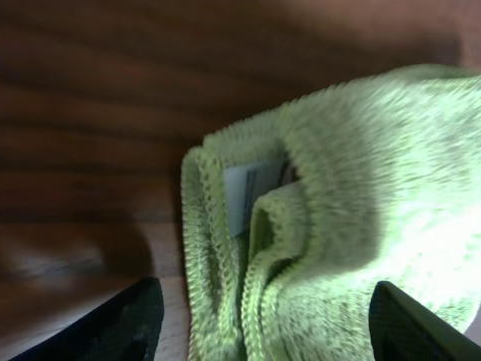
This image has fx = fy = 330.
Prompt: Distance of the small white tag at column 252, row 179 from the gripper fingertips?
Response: ~3.4 centimetres.

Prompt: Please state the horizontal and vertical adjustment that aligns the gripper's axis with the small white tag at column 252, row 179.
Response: Left by 0.2 centimetres; up by 3.2 centimetres.

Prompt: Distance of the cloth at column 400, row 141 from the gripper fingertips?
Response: ~6.1 centimetres.

